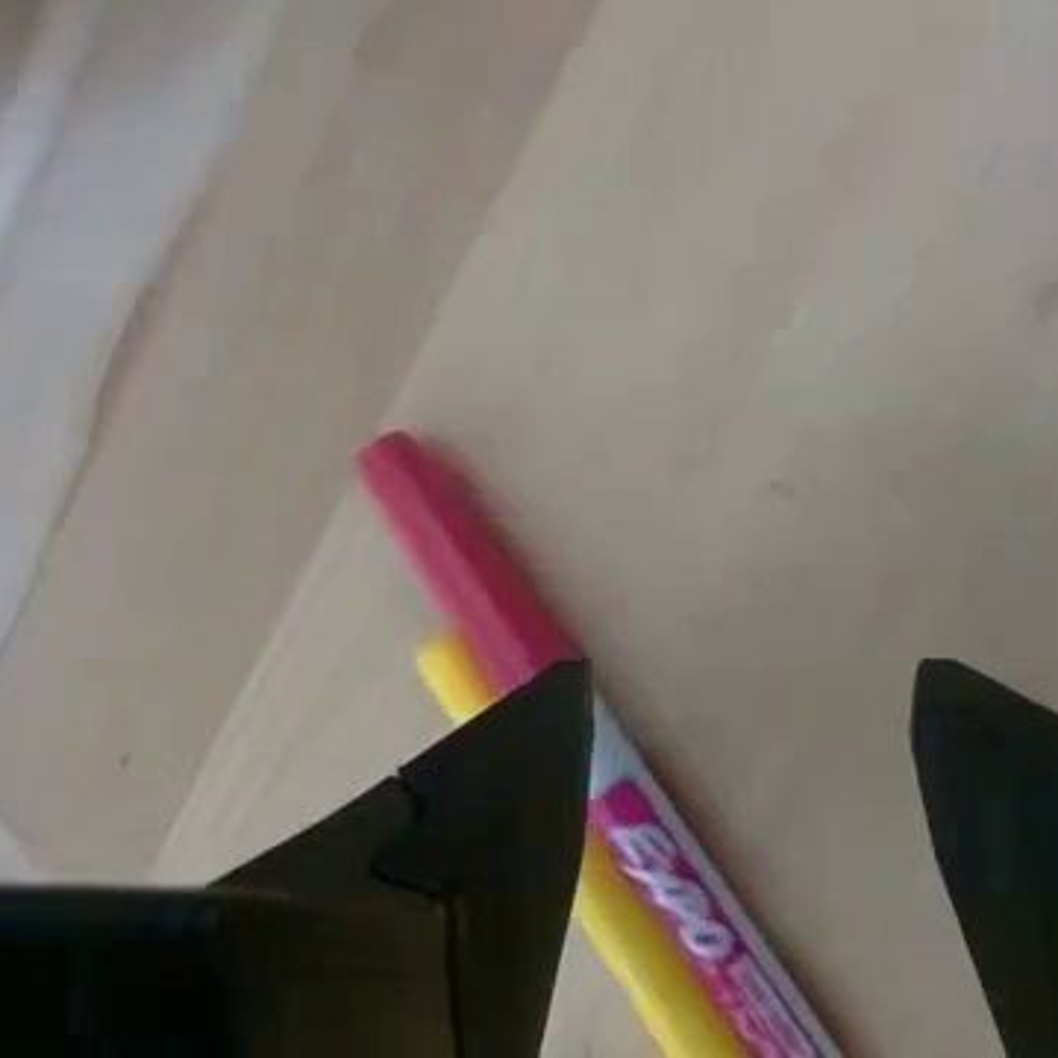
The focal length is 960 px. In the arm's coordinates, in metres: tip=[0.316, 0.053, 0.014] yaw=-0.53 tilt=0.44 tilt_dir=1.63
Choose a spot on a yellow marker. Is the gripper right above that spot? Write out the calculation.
Yellow marker: at (636, 947)
Spot straight below the gripper: (757, 674)
Offset right in the picture ≈ -0.015 m
Offset up in the picture ≈ -0.036 m
Picture right, in the arm's axes = (cos(yaw), sin(yaw)) = (cos(-0.53), sin(-0.53)) = (0.863, -0.506)
Picture up, in the arm's axes = (-sin(yaw), cos(yaw)) = (0.506, 0.863)
Move = offset right × picture right + offset up × picture up = -0.015 × (0.863, -0.506) + (-0.036) × (0.506, 0.863) = (-0.031, -0.023) m
Goal = tip + move = (0.316, 0.053) + (-0.031, -0.023) = (0.285, 0.030) m
Length of the move = √((-0.031)² + (-0.023)²) = 0.039 m
Lined up (within 0.02 m)? 0.039 ≥ 0.02, so no
